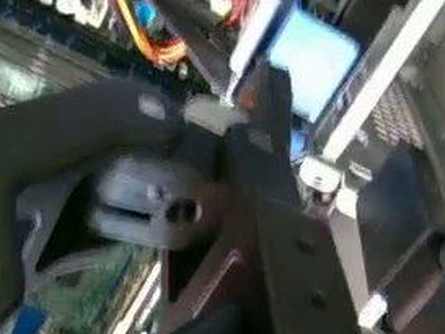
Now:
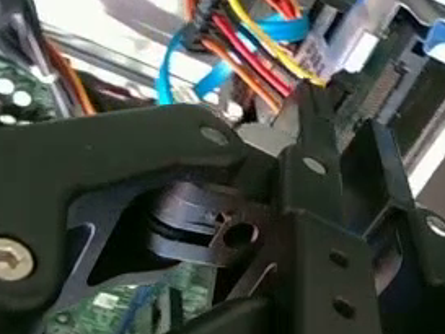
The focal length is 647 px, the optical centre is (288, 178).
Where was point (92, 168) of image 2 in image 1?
on the gripper
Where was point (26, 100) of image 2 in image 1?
out of view
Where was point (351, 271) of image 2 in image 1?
on the gripper
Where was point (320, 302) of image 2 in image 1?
on the gripper
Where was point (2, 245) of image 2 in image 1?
on the gripper
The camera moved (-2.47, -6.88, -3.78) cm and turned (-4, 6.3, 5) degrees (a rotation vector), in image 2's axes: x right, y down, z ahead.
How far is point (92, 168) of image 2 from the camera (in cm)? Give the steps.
In image 1: it moves with the camera, so can't triangulate
Depth by eye ~ 8.9 cm
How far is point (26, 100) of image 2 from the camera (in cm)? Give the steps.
In image 1: out of view, so can't triangulate
Depth by eye ~ 31.6 cm
